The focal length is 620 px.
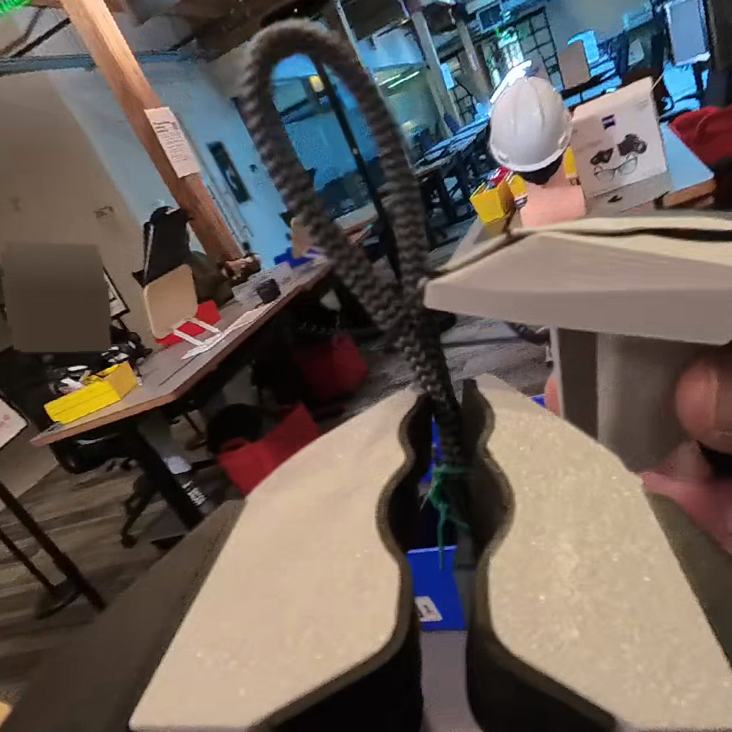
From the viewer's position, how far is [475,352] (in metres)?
3.476

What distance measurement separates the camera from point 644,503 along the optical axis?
0.085 metres

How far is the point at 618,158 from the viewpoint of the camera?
1818 mm

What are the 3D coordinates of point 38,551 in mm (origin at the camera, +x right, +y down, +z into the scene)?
(-1834, 1108, 3735)

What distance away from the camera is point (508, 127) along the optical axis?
1631 mm

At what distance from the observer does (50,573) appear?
3345 mm

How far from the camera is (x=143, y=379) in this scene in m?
2.755

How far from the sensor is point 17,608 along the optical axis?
310.0cm

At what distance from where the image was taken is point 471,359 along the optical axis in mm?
3401

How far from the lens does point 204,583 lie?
80mm
